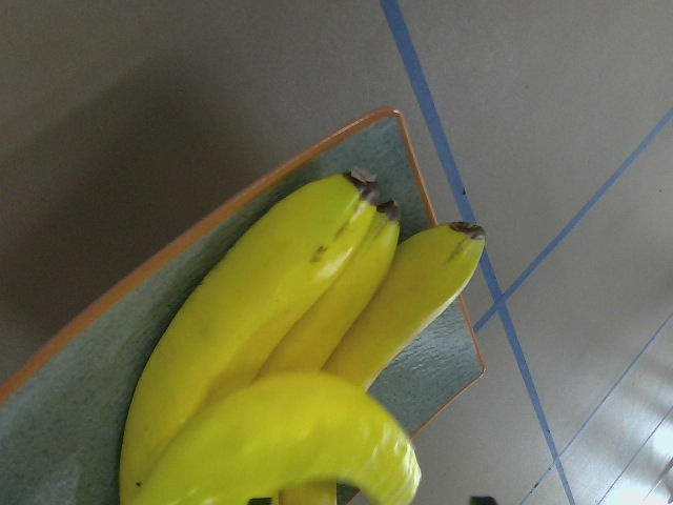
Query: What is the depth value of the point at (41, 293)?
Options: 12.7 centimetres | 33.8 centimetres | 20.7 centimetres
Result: 20.7 centimetres
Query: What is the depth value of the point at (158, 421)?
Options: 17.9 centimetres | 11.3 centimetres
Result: 17.9 centimetres
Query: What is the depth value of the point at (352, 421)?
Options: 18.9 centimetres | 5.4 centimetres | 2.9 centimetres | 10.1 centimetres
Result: 18.9 centimetres
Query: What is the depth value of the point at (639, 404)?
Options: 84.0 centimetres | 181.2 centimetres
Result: 84.0 centimetres
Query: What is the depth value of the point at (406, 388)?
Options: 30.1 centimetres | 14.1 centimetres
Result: 30.1 centimetres
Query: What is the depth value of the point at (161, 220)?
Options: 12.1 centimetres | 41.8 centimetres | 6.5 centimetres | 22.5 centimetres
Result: 22.5 centimetres
